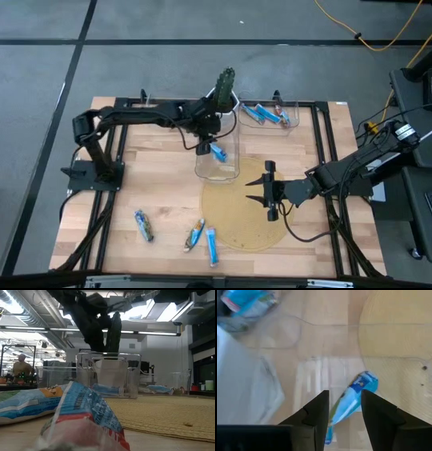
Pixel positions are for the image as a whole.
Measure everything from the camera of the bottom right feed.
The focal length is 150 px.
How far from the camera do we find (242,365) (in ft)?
0.48

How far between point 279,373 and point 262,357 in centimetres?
4.8

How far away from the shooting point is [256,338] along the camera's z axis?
291 millimetres

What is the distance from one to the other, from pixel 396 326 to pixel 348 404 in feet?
0.57

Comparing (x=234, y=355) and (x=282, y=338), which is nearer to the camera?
(x=234, y=355)

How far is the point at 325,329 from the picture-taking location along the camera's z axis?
0.915 feet

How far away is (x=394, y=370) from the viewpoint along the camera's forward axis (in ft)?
0.78

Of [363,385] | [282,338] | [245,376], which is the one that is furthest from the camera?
[282,338]

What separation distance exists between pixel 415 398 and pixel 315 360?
0.18 meters

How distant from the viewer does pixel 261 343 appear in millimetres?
286

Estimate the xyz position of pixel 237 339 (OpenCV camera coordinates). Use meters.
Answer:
(-0.171, -0.063, 0.295)

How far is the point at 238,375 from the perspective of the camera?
0.14 meters

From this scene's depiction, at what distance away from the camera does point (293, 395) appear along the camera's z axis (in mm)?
250

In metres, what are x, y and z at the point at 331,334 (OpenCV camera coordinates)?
(0.013, -0.069, 0.275)

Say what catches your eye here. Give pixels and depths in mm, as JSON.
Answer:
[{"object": "blue bar", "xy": [351, 401], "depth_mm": 204}]

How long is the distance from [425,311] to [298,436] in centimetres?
32.4

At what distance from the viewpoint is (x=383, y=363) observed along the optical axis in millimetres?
245

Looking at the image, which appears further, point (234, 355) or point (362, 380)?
point (362, 380)
